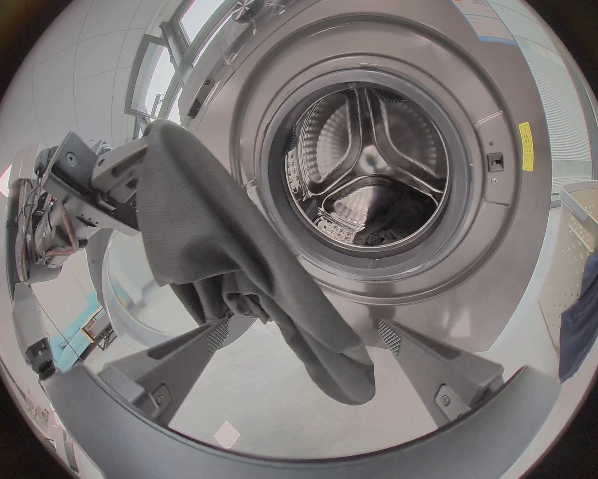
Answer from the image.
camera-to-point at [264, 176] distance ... 26.8 centimetres
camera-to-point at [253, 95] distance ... 19.7 centimetres
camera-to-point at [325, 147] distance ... 47.2 centimetres
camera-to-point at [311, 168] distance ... 53.6 centimetres
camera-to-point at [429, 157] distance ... 33.5 centimetres
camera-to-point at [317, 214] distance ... 59.0 centimetres
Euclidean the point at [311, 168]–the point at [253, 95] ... 35.9 centimetres
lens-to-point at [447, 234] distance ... 16.5 centimetres
